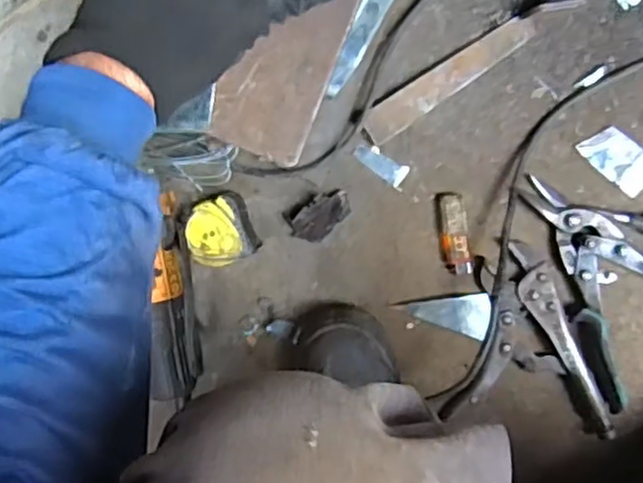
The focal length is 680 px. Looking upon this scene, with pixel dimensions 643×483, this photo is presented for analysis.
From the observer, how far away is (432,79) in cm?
63.5

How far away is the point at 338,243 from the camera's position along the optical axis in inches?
26.75

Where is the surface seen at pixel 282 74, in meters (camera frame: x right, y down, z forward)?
(-0.024, -0.101, 0.413)

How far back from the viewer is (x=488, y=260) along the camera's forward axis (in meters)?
0.652

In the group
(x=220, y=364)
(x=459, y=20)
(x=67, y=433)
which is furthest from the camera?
(x=220, y=364)

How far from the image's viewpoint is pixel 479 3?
24.78 inches

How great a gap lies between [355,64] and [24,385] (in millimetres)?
436

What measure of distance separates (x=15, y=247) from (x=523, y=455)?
54.4cm

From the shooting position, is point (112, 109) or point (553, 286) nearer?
point (112, 109)

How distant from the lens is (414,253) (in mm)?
674

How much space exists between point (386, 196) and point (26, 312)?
0.420 metres

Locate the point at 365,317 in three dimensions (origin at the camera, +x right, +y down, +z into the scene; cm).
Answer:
(4.2, 7.4, 65.8)

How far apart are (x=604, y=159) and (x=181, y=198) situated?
0.409m

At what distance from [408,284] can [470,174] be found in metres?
0.124

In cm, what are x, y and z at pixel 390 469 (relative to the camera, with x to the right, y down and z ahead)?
(2.5, 8.4, 24.9)

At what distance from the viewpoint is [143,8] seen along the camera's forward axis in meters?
0.339

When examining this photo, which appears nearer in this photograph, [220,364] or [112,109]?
[112,109]

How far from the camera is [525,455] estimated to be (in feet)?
2.219

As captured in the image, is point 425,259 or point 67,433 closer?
point 67,433

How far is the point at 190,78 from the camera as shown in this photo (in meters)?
0.359

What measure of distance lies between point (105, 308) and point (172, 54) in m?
0.134

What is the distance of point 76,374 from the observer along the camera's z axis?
31.9 centimetres

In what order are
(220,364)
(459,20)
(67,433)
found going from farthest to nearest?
(220,364) > (459,20) > (67,433)
